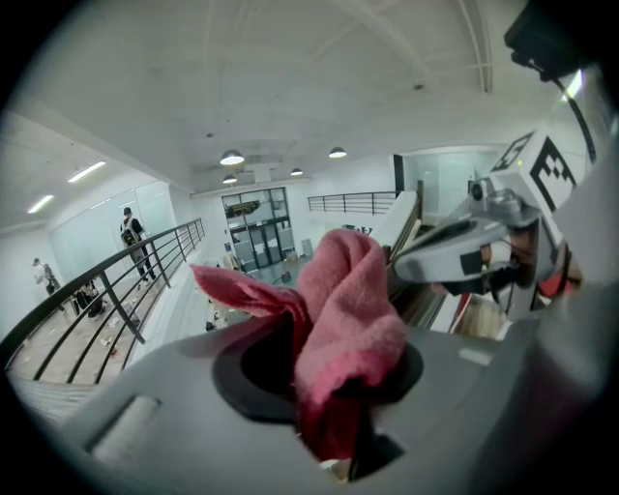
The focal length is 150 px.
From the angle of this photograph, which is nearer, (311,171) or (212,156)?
(212,156)

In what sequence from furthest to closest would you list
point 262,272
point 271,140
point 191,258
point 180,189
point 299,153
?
point 262,272 → point 299,153 → point 271,140 → point 180,189 → point 191,258

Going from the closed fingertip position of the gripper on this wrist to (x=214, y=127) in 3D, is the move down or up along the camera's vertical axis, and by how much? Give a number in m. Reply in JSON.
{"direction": "up", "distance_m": 3.142}

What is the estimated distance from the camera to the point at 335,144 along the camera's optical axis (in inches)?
208.37

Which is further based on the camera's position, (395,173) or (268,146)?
(268,146)

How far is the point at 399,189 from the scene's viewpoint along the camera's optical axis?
4377 millimetres

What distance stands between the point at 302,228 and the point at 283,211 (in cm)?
151.5

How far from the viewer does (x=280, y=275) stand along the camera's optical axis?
723.9 cm

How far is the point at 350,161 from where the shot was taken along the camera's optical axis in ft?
16.879

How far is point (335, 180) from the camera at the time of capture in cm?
625.7

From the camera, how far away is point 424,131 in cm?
267.0

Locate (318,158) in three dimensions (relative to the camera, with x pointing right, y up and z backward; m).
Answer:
(0.412, 3.983, -6.473)

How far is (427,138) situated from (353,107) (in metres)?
2.225

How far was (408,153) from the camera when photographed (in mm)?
3945

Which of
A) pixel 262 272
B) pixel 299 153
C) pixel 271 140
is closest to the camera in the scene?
pixel 271 140

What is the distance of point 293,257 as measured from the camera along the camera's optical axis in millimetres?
8753

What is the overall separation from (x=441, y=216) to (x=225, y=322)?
26.729 ft

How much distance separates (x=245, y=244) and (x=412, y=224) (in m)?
7.385

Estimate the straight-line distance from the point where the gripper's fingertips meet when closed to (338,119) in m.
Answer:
5.447

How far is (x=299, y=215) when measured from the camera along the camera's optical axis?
27.890ft

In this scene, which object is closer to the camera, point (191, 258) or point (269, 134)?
point (191, 258)

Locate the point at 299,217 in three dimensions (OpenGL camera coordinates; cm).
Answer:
(-64.2, 138.4, -852.3)

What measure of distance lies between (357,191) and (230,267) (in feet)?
22.001

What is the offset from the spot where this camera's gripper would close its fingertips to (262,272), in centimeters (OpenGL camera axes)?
(-264.3, -171.8, -761.3)

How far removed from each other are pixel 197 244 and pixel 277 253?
15.246 feet

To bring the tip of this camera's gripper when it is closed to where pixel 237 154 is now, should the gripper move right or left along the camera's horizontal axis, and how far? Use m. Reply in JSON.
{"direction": "left", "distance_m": 1.539}

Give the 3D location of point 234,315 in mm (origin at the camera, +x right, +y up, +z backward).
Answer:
(-2801, -2804, -4674)
